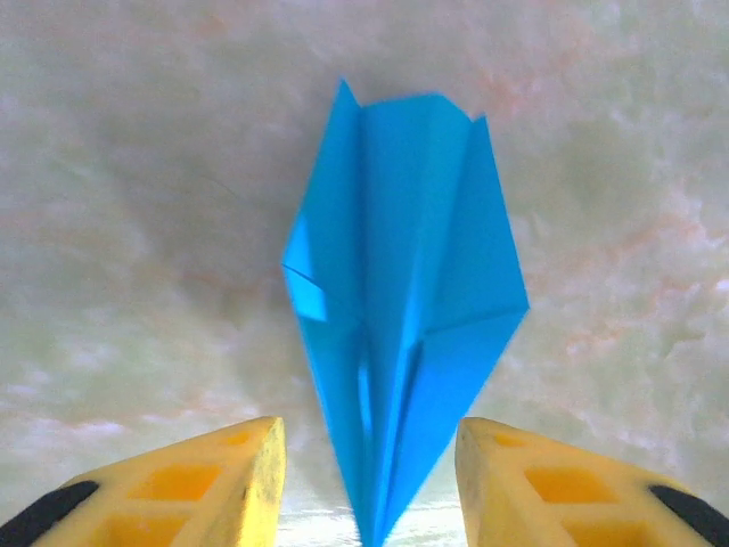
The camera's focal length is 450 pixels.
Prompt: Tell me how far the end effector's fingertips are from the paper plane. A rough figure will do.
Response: roughly 90 millimetres

